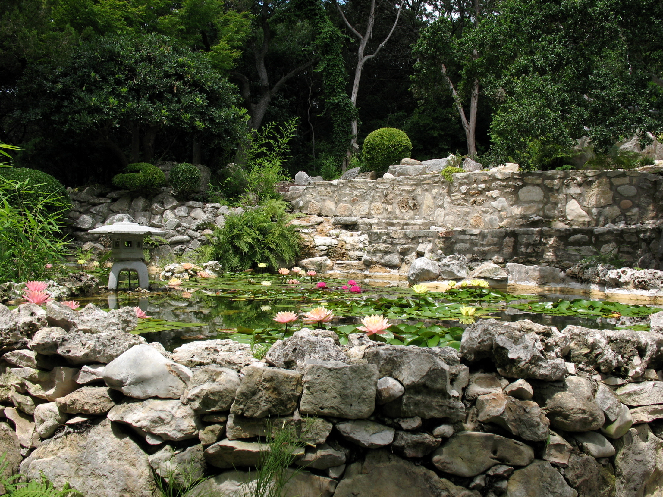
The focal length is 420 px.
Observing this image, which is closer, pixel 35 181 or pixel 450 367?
pixel 450 367

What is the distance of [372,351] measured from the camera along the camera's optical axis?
163 centimetres

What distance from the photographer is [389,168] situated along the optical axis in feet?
30.7

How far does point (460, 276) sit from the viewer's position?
5340 mm

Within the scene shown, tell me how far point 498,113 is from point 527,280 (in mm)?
3272

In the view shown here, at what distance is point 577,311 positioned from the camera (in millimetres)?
2957

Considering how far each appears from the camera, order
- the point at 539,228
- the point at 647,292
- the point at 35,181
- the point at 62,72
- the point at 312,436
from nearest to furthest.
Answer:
the point at 312,436, the point at 647,292, the point at 539,228, the point at 35,181, the point at 62,72

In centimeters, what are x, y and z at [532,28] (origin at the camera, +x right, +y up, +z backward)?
(312, 341, -654)

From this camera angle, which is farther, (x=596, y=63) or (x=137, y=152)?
(x=137, y=152)

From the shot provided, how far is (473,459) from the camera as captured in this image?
1.48 metres

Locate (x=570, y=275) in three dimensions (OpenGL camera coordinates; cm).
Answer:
(318, -36, -562)

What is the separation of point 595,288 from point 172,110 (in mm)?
8673

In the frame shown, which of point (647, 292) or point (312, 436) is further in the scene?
point (647, 292)

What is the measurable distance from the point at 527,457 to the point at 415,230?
17.1ft

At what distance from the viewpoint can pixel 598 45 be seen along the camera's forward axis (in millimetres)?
5918

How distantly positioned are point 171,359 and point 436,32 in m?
14.0

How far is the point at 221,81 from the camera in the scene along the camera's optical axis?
10.4 meters

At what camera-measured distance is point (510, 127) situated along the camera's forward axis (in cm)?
645

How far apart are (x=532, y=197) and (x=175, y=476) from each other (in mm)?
6126

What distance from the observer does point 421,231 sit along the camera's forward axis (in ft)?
21.4

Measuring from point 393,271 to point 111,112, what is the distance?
6.69 meters

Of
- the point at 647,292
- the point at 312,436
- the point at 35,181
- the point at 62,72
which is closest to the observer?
the point at 312,436

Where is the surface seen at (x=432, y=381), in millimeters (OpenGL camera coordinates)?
(359, -472, -1494)
